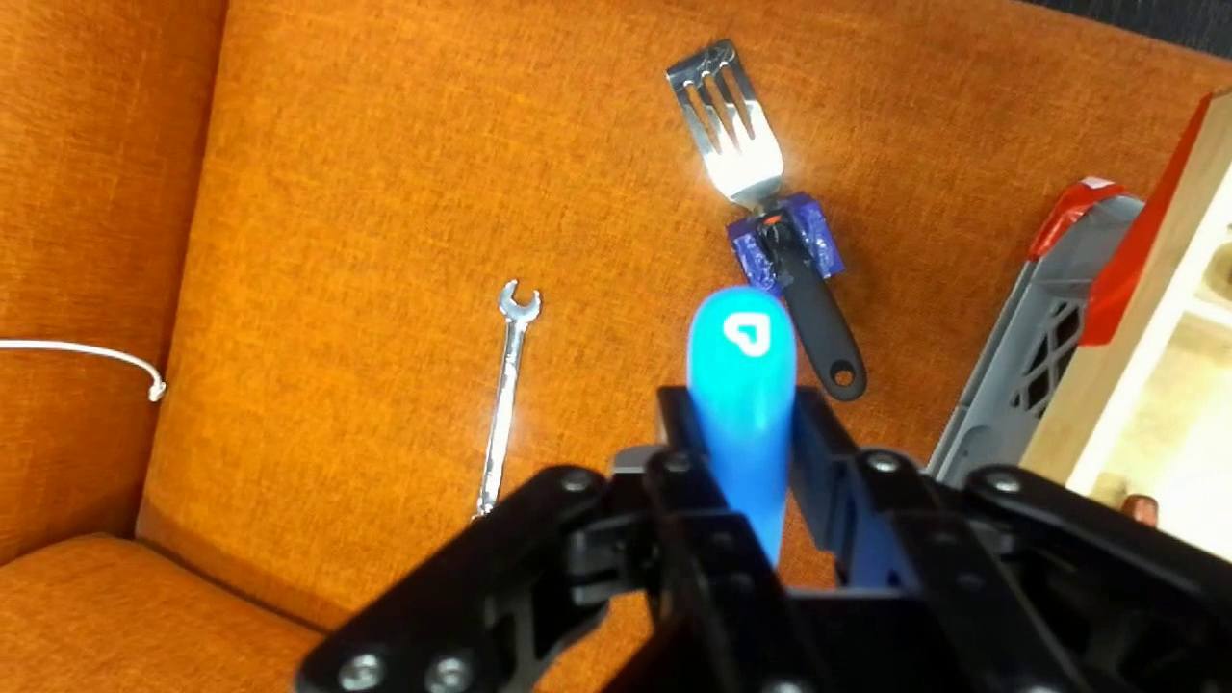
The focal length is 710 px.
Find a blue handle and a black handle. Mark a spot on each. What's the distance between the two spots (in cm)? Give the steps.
Blue handle: pixel (742, 338), depth ≈ 14.6 cm
Black handle: pixel (823, 330), depth ≈ 37.8 cm
Gap across the image ≈ 8.5 cm
Depth gap = 37.8 − 14.6 = 23.2 cm
Distance = √(gap across the image² + depth gap²) = √(8.5² + 23.2²) = 24.7 cm
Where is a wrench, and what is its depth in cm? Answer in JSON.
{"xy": [520, 314], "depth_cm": 46.5}
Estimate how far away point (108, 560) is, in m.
0.513
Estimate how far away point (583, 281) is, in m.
0.456
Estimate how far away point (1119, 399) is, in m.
0.269
